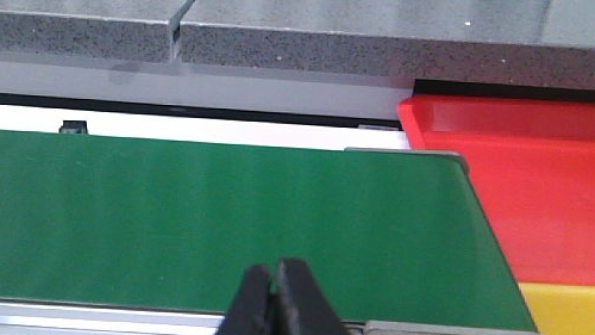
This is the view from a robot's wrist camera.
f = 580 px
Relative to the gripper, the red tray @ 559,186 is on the right.
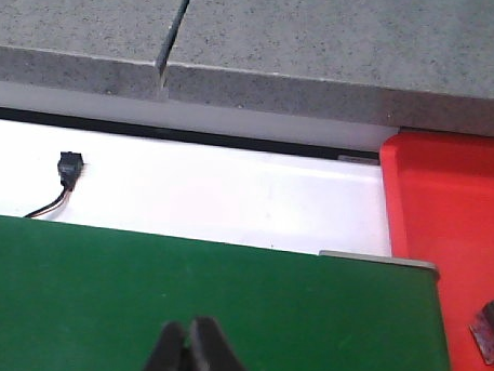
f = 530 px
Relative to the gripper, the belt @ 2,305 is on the left.
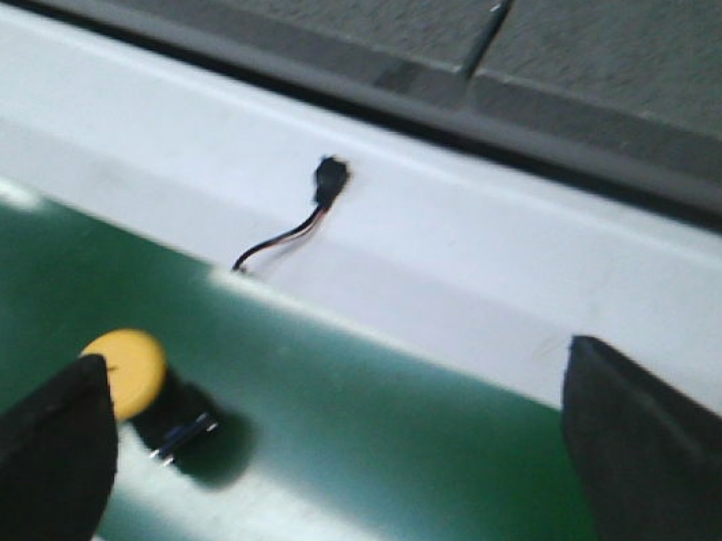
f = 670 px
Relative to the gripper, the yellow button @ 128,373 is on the left.
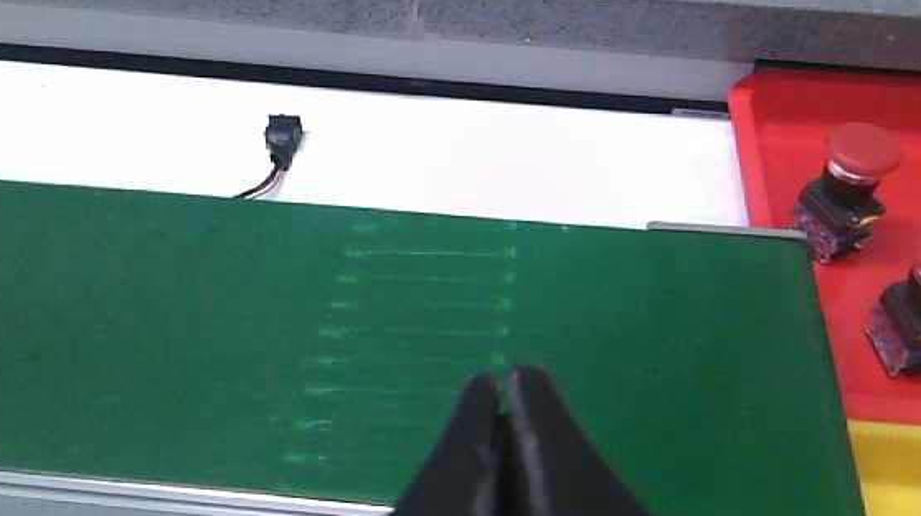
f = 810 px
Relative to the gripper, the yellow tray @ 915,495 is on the right.
